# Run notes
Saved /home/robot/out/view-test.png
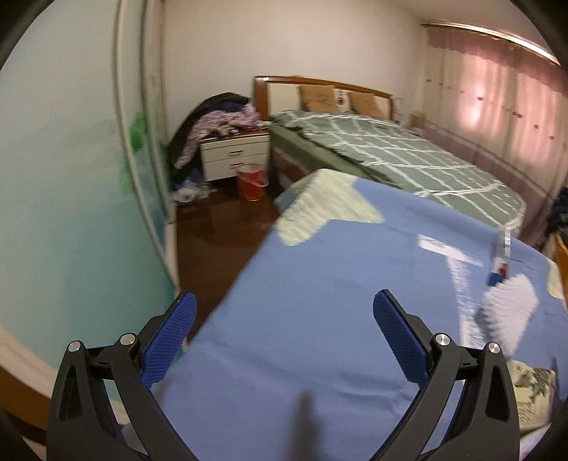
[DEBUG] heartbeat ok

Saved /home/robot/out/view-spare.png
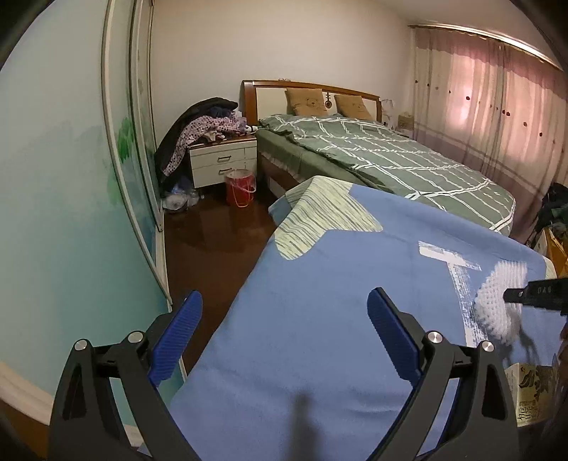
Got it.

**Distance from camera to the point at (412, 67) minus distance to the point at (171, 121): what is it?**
My estimate is 52.0 cm.

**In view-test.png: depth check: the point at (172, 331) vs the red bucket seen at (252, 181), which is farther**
The red bucket seen at (252, 181).

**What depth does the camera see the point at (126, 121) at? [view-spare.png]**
79.3 cm or so.

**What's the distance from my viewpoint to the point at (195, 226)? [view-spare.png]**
The point at (195, 226) sits about 156.2 cm away.

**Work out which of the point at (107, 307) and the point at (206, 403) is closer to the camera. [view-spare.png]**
The point at (206, 403) is in front.

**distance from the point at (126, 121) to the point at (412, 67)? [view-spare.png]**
approx 374.7 cm

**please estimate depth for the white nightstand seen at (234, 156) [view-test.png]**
It's roughly 173.5 cm from the lens.

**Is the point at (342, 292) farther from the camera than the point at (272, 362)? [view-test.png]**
yes

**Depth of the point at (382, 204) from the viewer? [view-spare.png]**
Roughly 31.0 cm from the viewpoint.

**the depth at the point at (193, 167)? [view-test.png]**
About 172.1 cm from the camera.

